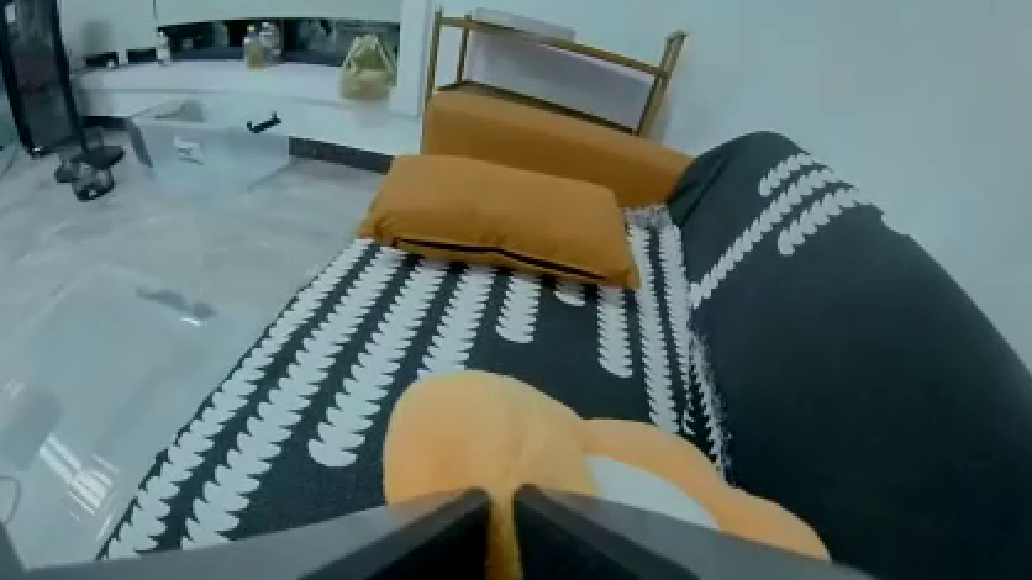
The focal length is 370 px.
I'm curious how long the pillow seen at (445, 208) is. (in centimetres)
32.4 cm

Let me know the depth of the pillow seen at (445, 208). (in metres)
0.449 m

